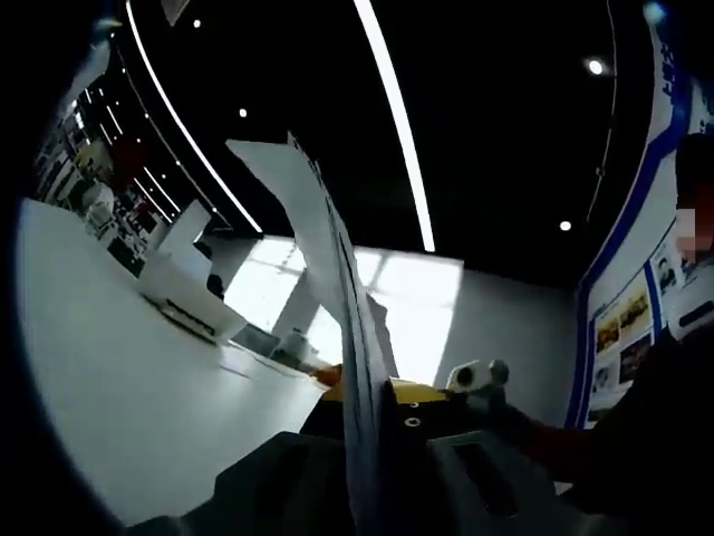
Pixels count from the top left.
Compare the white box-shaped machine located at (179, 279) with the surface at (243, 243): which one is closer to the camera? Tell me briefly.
Looks like the white box-shaped machine located at (179, 279).

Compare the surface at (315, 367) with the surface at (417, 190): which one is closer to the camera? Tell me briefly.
Looks like the surface at (417, 190).

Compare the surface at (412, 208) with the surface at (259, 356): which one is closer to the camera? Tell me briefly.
Looks like the surface at (259, 356).

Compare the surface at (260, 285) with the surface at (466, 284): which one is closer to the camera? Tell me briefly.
Looks like the surface at (466, 284).

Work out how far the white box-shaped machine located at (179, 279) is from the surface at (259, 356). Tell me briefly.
Estimated: 0.70 m.

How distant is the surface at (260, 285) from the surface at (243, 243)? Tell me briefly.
Close to 1.56 m.

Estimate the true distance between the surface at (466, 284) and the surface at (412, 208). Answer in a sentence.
I get 1.17 m.

